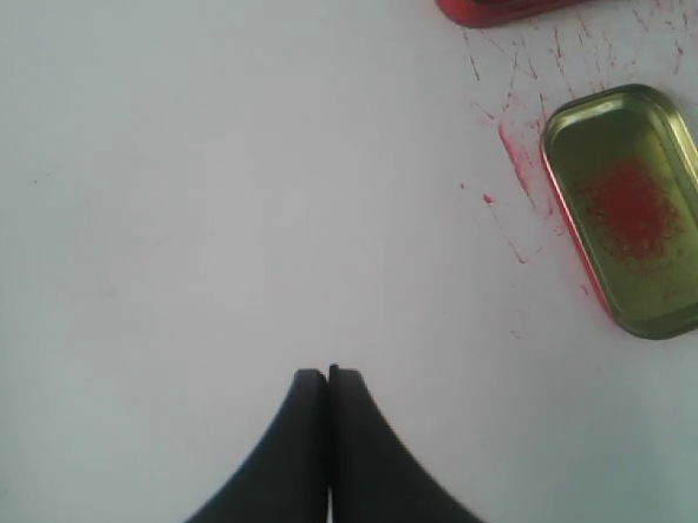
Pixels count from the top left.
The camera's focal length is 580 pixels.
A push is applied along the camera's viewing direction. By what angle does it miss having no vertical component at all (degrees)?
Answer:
77°
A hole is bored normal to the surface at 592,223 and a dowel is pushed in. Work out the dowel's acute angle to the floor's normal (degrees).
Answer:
1°
